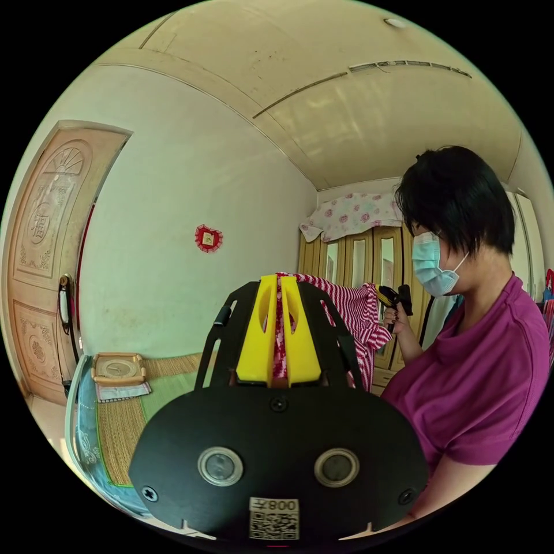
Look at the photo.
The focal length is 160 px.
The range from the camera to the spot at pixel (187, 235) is 1349 millimeters.
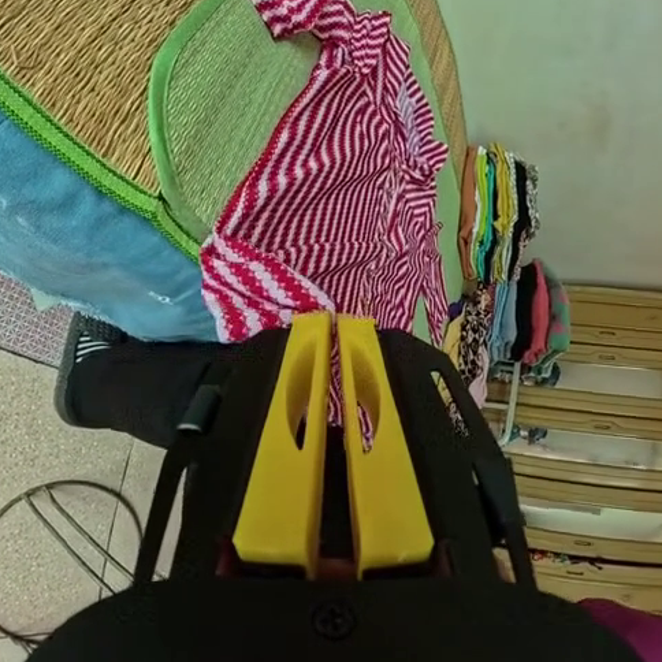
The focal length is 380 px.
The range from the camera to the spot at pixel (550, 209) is 1661 millimeters.
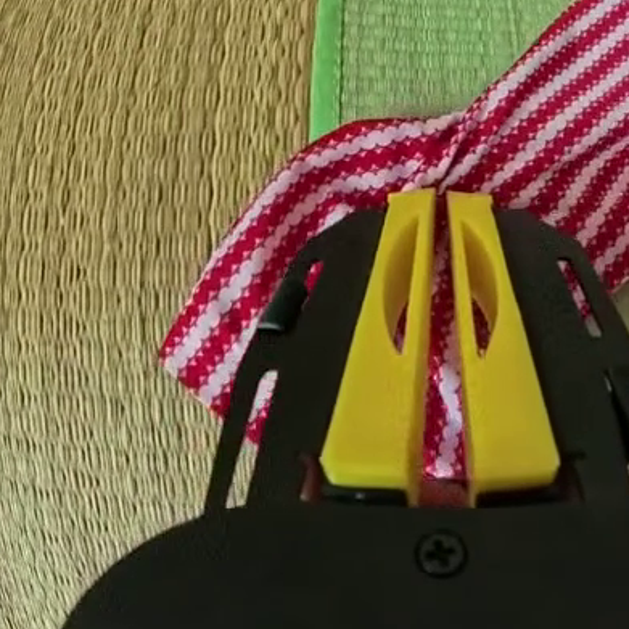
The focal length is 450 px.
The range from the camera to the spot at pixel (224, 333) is 195 millimeters.
